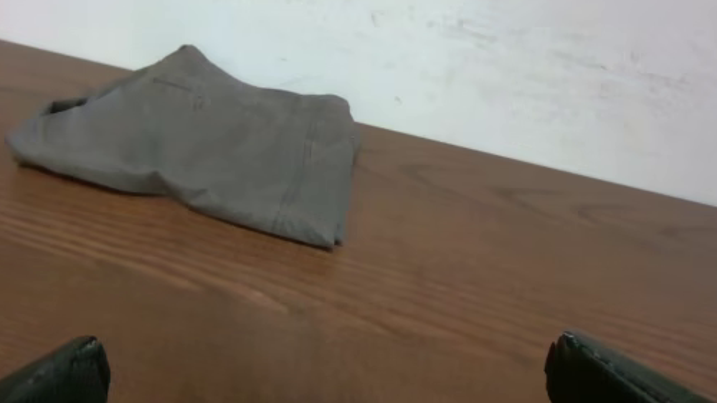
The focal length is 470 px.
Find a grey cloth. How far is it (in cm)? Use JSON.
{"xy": [202, 138], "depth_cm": 43.2}
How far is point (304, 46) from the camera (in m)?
0.563
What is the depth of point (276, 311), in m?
0.319
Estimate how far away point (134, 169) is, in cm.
37.3
